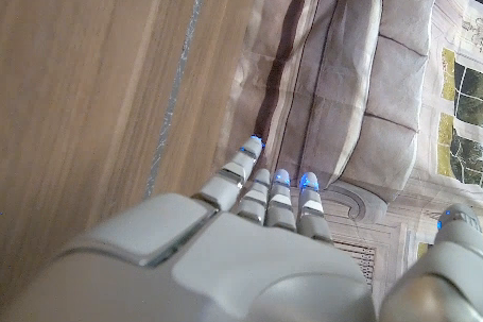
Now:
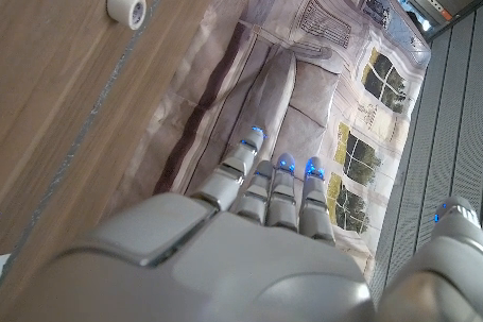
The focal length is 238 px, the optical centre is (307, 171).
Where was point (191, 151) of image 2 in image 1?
[277, 110]
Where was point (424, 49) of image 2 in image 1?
out of view
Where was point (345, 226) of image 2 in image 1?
[463, 179]
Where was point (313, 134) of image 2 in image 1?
[412, 67]
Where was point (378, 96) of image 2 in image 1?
out of view
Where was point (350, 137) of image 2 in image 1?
[456, 67]
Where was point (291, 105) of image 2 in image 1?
[381, 35]
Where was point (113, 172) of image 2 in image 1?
[208, 142]
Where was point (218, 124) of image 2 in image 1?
[300, 75]
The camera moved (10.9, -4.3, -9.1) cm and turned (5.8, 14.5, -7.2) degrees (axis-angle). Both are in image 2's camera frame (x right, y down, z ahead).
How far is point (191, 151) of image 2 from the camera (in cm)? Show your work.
In image 1: (277, 110)
Lens distortion: small
Without the rotation = (277, 110) rotated by (-5.8, -14.5, 7.2) degrees = (221, 125)
Shift in x = 221 - 191 = 30 px
Pixels from centre = 221 - 307 = -86 px
Depth = (focal length × move right - pixels from centre × move ahead) / shift = (238 × 10.9 - (-86) × (-9.1)) / 30 = (2594.2 - 782.6) / 30 = 1811.6 / 30 = 60.4 cm
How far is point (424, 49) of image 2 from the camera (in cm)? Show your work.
In image 1: out of view, so can't triangulate
Estimated depth ≈ 110.3 cm
